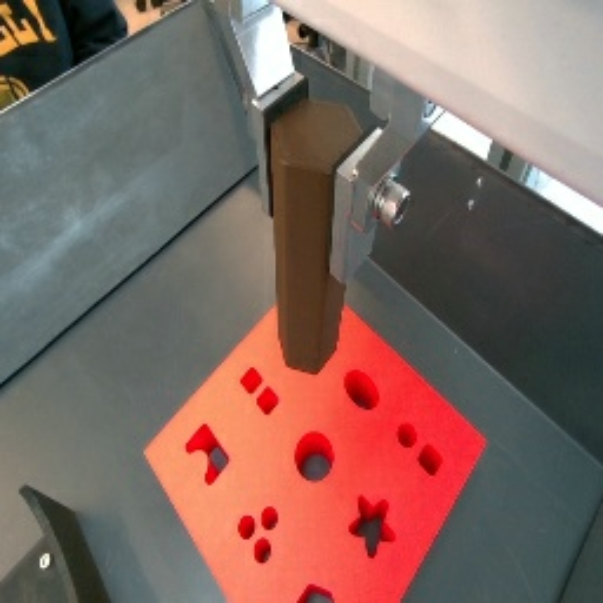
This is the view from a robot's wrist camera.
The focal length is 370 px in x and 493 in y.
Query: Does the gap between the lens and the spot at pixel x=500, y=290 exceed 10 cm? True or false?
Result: true
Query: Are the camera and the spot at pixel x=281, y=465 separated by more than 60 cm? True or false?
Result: false
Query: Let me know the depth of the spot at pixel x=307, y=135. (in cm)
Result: I'd estimate 12.6 cm.
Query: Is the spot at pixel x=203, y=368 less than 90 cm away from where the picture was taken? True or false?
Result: true
